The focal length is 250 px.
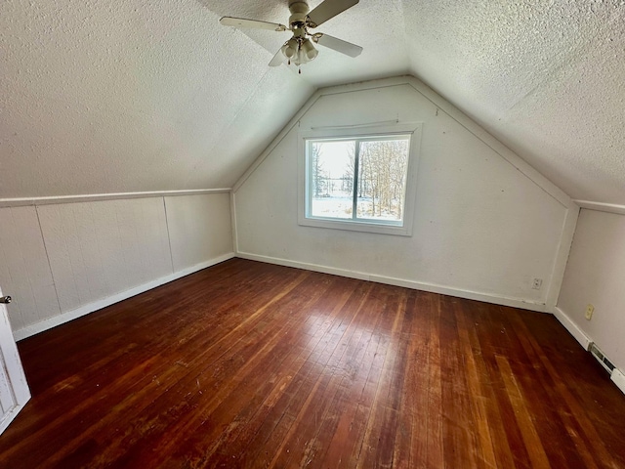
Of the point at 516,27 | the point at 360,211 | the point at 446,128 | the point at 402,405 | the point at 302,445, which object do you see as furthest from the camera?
the point at 360,211

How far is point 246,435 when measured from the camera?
4.22ft

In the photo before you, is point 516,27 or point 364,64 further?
point 364,64

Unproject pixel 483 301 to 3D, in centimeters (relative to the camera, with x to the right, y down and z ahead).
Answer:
(185, 72, 270)

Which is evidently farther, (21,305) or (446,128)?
(446,128)

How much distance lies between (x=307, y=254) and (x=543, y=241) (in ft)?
8.54

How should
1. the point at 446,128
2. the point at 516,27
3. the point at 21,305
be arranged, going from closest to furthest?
the point at 516,27, the point at 21,305, the point at 446,128

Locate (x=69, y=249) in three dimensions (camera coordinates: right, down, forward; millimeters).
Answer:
(-2212, 138, 2279)

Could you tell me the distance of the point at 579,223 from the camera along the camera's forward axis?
225 centimetres

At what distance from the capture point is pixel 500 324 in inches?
89.8

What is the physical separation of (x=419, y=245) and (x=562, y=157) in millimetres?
1442

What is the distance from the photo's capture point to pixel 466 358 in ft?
6.08

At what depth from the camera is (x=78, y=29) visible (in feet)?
4.00

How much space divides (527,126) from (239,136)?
2591 mm

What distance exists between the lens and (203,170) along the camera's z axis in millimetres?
3076

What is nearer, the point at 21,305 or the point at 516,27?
the point at 516,27

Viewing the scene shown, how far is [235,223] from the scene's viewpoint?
13.4 feet

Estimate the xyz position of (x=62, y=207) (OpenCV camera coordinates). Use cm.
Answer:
(-220, -24, 220)

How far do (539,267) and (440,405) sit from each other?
1911 mm

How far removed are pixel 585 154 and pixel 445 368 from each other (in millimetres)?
1588

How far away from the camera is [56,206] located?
7.10 feet

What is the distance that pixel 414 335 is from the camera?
2123mm

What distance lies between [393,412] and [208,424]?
1019 millimetres
